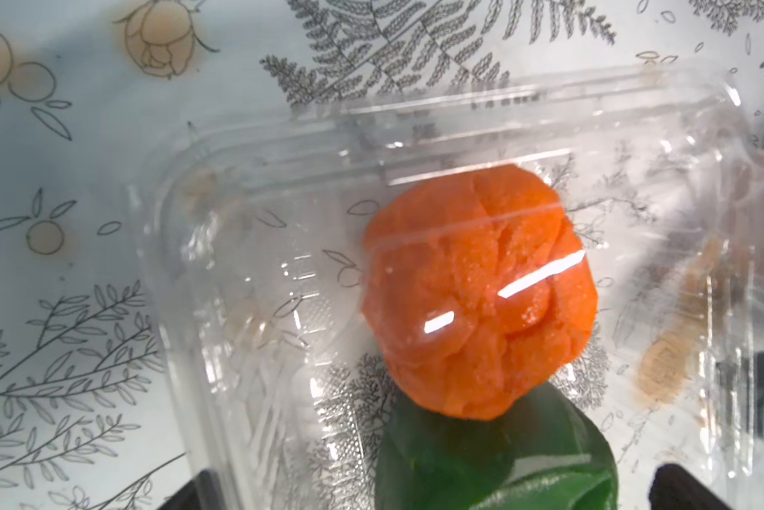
**For the TCP to reach the container at (x=257, y=199), what translation is needed in the TCP frame?**
The container at (x=257, y=199) is 52 millimetres to the left, 40 millimetres up and 56 millimetres forward.

